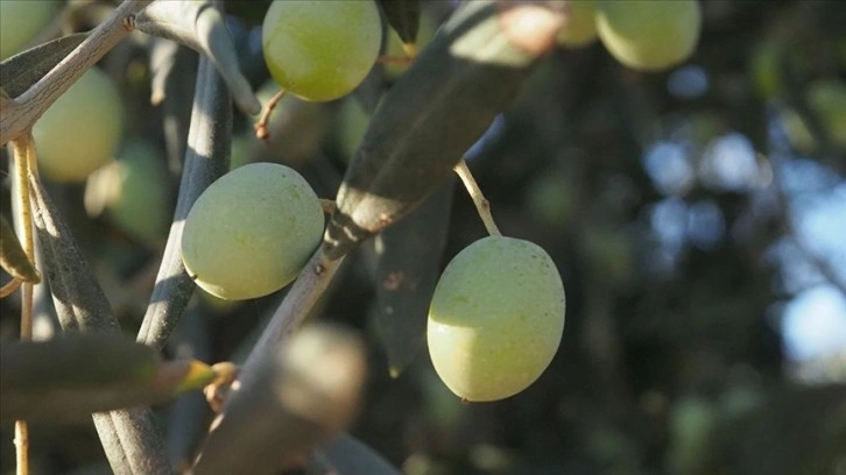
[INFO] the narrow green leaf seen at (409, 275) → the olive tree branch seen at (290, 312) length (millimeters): 83
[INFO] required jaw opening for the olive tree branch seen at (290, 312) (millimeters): 3
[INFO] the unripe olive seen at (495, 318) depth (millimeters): 248
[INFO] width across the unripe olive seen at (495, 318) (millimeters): 17
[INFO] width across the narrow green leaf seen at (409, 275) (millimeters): 10
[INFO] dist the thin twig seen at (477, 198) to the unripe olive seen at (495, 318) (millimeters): 24
